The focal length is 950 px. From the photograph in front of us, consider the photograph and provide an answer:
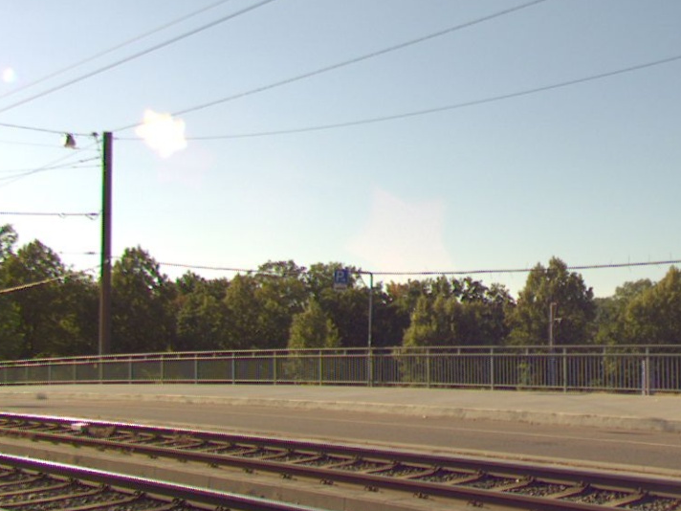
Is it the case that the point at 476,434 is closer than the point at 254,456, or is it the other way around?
the point at 254,456

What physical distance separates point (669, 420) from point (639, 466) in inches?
233

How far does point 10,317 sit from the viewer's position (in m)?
72.0

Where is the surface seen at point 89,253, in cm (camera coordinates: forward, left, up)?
(4587, 1101, 0)

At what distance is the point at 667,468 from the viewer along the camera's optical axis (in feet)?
36.7

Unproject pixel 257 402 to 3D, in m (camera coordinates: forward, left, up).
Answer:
(26.95, 2.16, -3.97)

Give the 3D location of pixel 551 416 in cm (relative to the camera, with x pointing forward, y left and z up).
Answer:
(1895, -431, -320)

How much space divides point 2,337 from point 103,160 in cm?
2934

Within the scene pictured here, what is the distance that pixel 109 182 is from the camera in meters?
46.7

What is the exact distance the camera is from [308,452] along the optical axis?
12073mm

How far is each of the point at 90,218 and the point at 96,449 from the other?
35.0m

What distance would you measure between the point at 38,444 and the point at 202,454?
277 centimetres

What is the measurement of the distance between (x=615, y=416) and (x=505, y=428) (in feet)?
7.10

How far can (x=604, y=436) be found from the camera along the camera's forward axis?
15730mm

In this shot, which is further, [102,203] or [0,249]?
[0,249]

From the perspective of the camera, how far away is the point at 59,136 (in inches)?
1144

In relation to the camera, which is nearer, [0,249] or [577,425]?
[577,425]

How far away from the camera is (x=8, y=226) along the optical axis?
76088 millimetres

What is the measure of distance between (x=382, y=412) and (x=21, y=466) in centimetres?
1268

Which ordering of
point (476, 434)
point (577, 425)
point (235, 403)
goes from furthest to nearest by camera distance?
point (235, 403) > point (577, 425) > point (476, 434)

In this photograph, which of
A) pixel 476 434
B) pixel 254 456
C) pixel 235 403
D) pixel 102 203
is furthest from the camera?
pixel 102 203

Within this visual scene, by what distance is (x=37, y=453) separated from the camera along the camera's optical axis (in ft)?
39.8

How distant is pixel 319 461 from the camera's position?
11626 millimetres
